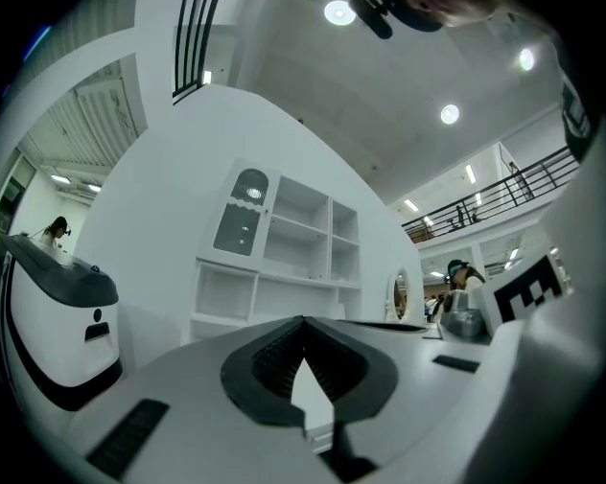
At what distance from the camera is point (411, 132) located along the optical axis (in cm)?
299.2

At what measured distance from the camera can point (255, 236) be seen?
0.700 meters

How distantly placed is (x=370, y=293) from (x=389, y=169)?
15.395 ft

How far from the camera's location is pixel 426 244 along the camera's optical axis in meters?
3.114

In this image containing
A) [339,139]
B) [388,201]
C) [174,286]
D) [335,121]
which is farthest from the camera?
[388,201]

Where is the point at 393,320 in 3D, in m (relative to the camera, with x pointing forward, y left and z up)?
(1.299, -0.977, -0.845)

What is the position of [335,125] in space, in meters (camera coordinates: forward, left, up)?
(3.363, -0.898, 3.268)

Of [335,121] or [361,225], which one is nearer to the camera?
[361,225]

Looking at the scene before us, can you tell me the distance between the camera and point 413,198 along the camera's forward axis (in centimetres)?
455.5

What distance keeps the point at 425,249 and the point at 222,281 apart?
4.333m

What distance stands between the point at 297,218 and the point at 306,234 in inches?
9.36

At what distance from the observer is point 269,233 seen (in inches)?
39.43

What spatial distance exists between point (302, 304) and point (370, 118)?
467.0 cm

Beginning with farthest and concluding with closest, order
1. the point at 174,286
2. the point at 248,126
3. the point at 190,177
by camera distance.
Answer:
1. the point at 248,126
2. the point at 190,177
3. the point at 174,286

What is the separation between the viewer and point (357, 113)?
298.1cm

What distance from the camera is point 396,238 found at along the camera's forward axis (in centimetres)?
187.4

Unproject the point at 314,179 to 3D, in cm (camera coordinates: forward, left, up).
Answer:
(139.6, -11.2, 63.1)

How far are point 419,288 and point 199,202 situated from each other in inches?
114.30

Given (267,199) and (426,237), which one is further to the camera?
(426,237)

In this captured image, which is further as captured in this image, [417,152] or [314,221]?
[417,152]

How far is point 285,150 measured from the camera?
1.351 m

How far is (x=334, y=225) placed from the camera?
127.3cm

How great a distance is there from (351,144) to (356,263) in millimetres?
4272
